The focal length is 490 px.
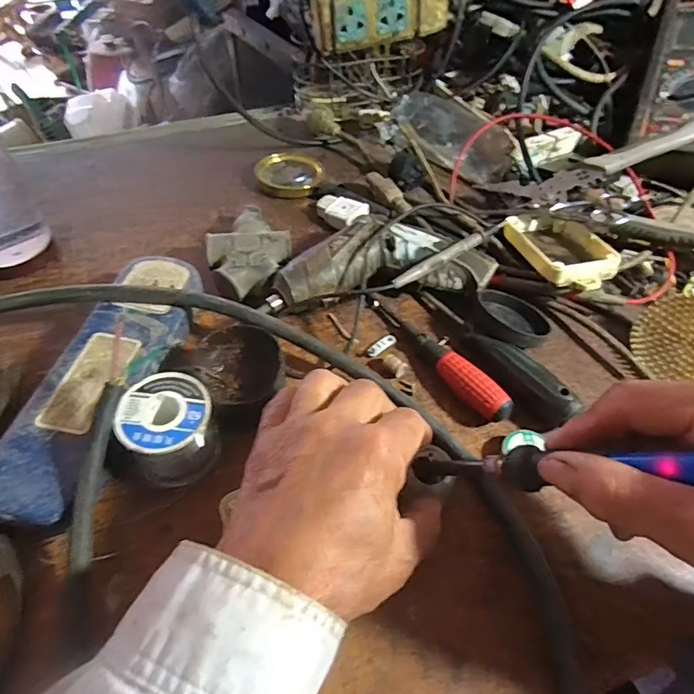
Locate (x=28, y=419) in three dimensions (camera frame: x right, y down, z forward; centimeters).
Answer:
(-19.0, 4.3, 28.7)

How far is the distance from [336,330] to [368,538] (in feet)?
0.64

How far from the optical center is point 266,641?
17.3 cm

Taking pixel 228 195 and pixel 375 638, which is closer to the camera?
pixel 375 638

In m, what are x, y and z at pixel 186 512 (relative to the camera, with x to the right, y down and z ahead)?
(-0.097, 0.100, 0.293)

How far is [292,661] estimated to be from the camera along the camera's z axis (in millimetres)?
178

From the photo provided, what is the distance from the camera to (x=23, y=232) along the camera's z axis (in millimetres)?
380

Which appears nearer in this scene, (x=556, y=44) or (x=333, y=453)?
(x=333, y=453)

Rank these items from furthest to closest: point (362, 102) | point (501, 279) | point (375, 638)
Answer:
point (362, 102) > point (501, 279) > point (375, 638)

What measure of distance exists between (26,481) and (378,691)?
8.47 inches

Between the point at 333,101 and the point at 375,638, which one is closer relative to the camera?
the point at 375,638

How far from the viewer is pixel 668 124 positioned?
46.7cm

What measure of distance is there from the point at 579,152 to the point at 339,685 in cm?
52.2

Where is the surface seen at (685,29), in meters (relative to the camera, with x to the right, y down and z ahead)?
(0.336, -0.315, 0.487)

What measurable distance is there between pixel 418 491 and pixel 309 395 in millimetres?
89

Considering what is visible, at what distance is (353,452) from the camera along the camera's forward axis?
0.22 m

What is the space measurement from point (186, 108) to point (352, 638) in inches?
67.50

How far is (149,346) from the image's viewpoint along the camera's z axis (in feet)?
1.07

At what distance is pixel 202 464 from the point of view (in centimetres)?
30.5

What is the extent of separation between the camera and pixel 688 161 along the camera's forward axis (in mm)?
457

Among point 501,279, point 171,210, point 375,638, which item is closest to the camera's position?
point 375,638

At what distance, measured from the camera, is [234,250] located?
38.8 centimetres
